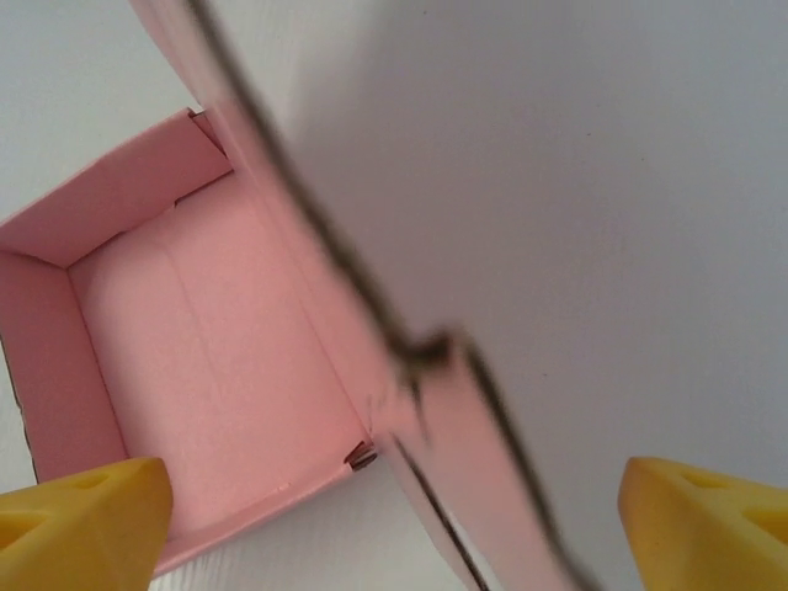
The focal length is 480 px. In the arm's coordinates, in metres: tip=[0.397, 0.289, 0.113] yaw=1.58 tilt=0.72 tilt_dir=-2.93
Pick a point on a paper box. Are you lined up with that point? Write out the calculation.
Paper box: at (195, 323)
Spot straight below the gripper: (443, 447)
Gap right in the image ≈ -0.111 m
Gap up in the image ≈ 0.052 m
Image right, in the arm's axes = (cos(yaw), sin(yaw)) = (cos(1.58), sin(1.58)) = (-0.009, 1.000)
Image up, in the arm's axes = (-sin(yaw), cos(yaw)) = (-1.000, -0.009)
Move = gap right · image right + gap up · image up = -0.111 · (-0.009, 1.000) + 0.052 · (-1.000, -0.009) = (-0.051, -0.111) m
New position = tip + move = (0.397, 0.289) + (-0.051, -0.111) = (0.346, 0.178) m
Length of the move = √((-0.051)² + (-0.111)²) = 0.122 m
Lined up (within 0.02 m)? 0.122 ≥ 0.02, so no
